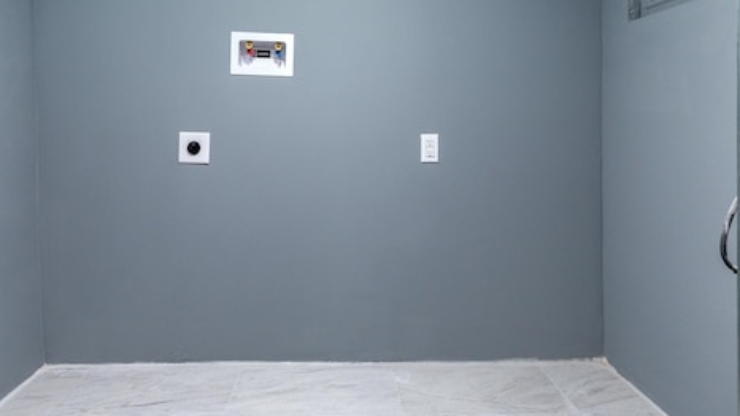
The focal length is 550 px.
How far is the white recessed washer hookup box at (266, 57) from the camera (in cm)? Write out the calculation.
Endpoints: (230, 54), (294, 54)
Actual size ≈ 29.2 cm
Apparent size = 294 − 230 = 64 px
Distance from the camera = focal length × actual size / apparent size = 550 × 29.2 / 64 = 250.9 cm
